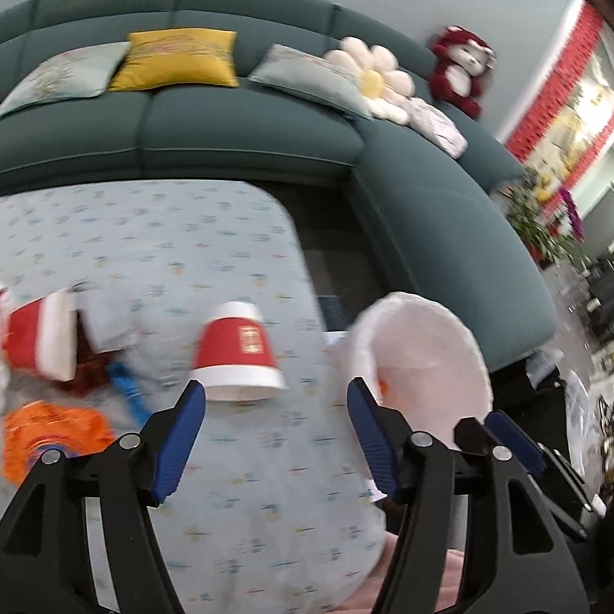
### As a shutter curtain closes across the frame starting from the left, which is hidden last, the orange wrapper or the upturned red paper cup?
[A] the orange wrapper [B] the upturned red paper cup
B

### Which side of the orange wrapper would you tap to send it away from the middle of the picture, left or right?
[A] right [B] left
A

